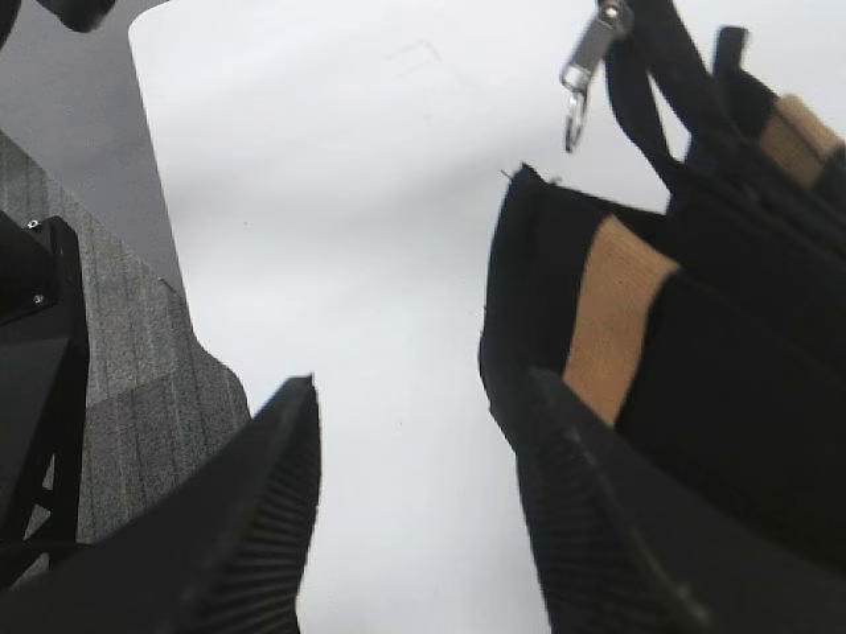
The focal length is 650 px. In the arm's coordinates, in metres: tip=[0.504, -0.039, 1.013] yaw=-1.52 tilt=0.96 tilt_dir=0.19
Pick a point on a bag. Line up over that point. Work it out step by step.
Bag: at (740, 423)
Spot straight below the gripper: (509, 578)
Error right in the picture ~ 0.084 m
Error up in the picture ~ 0.027 m
Picture right, in the arm's axes = (cos(yaw), sin(yaw)) = (cos(-1.52), sin(-1.52)) = (0.051, -0.999)
Picture up, in the arm's axes = (-sin(yaw), cos(yaw)) = (0.999, 0.051)
Move = error right * picture right + error up * picture up = 0.084 * (0.051, -0.999) + 0.027 * (0.999, 0.051) = (0.031, -0.083) m
Goal = tip + move = (0.504, -0.039) + (0.031, -0.083) = (0.535, -0.122) m
Distance to move = sqrt(0.031**2 + (-0.083)**2) = 0.089 m
Lined up to begin with (within 0.02 m)? 0.089 >= 0.02, so no
